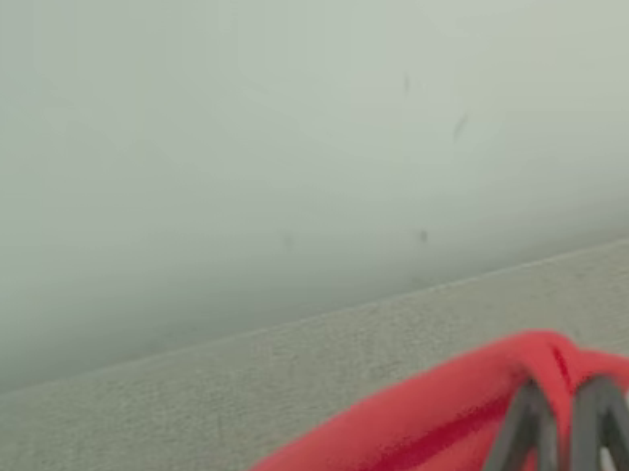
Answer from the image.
Of pixel (401, 235) and pixel (372, 373), the one in front from the camera's view is pixel (372, 373).
The distance from the camera to pixel (100, 122) is 18.0 in.
The z-distance from the camera to pixel (575, 49) is 18.5 in.
